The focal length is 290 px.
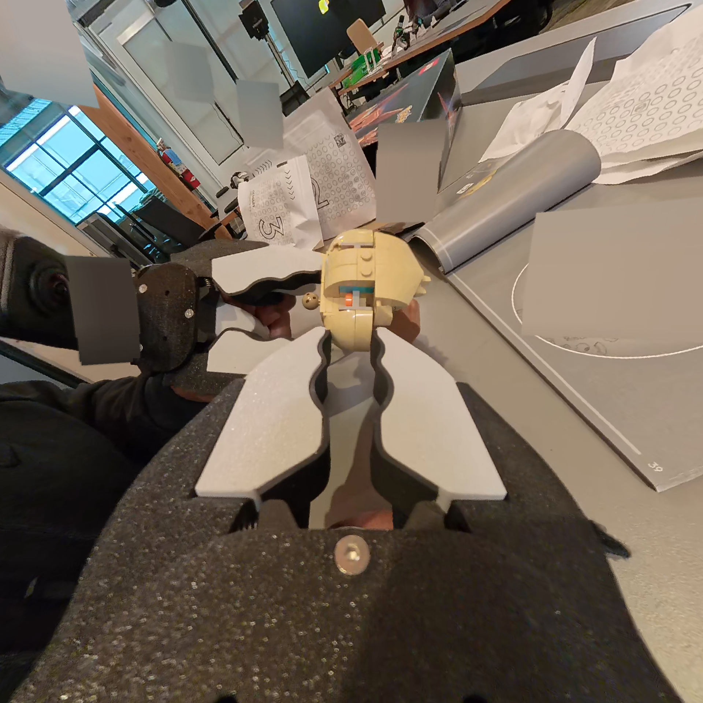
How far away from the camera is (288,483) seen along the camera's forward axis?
0.066m

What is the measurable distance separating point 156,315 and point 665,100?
37.8 cm

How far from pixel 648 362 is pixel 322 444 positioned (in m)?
0.162

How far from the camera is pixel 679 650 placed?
91mm

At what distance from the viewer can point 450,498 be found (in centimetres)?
6.3

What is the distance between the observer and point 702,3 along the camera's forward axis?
0.306 m

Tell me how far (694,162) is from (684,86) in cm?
5.5

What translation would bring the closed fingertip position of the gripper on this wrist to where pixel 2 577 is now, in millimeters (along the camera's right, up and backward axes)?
(-186, -130, -13)

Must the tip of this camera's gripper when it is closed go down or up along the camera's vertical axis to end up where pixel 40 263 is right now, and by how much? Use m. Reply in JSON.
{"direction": "up", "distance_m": 0.029}

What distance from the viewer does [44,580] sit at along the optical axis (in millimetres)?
168

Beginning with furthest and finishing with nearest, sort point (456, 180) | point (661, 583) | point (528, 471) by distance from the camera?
point (456, 180), point (661, 583), point (528, 471)

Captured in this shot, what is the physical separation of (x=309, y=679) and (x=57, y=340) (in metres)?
0.182

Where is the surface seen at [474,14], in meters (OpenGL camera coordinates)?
(0.737, 2.022, -1.770)

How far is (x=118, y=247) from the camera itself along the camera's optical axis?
150.1 centimetres

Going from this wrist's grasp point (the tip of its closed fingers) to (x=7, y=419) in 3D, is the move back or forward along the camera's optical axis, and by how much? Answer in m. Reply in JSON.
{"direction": "forward", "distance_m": 0.076}

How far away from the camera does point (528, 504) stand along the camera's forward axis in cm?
6.2

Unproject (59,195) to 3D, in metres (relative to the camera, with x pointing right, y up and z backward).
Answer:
(-4.274, 2.277, -4.312)

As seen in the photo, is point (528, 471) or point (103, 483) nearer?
point (528, 471)

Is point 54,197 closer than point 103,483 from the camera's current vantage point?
No

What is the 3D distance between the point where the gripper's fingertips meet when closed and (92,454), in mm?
252

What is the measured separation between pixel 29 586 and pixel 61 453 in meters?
0.091

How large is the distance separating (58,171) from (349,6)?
4499 millimetres

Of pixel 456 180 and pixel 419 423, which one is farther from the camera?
pixel 456 180

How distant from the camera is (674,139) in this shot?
0.626 ft

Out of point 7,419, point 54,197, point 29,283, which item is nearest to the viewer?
point 29,283

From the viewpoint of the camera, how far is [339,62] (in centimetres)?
473.3

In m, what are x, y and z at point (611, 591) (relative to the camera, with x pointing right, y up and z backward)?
(0.044, -0.040, -0.049)
